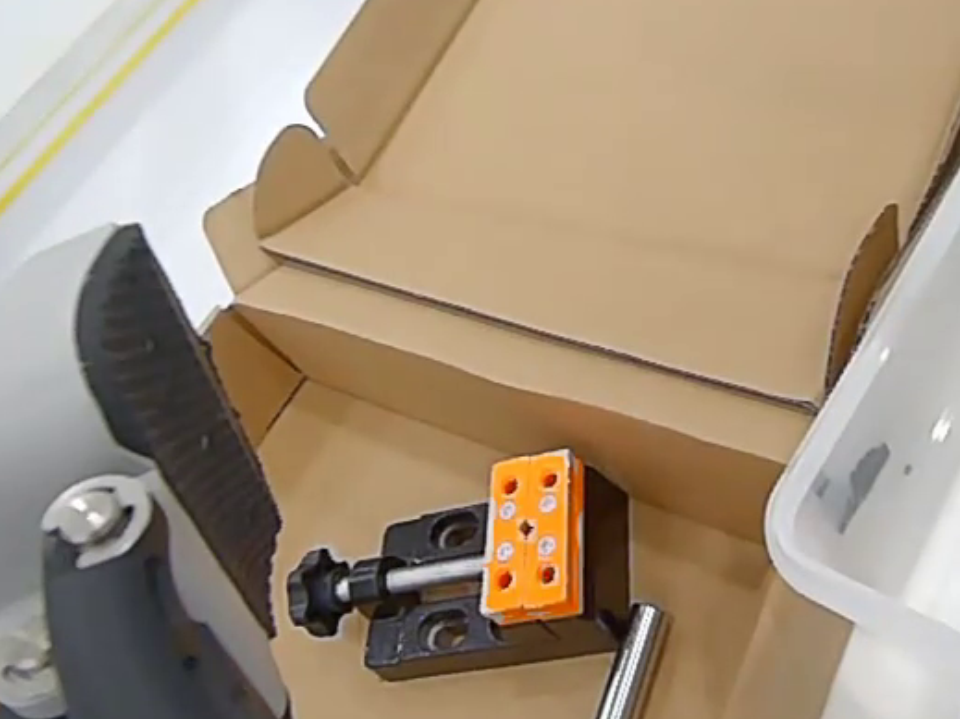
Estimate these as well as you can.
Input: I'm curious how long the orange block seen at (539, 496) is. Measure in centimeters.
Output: Looks like 5.6 cm.
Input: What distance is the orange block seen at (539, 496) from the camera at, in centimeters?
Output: That's 31.4 cm.
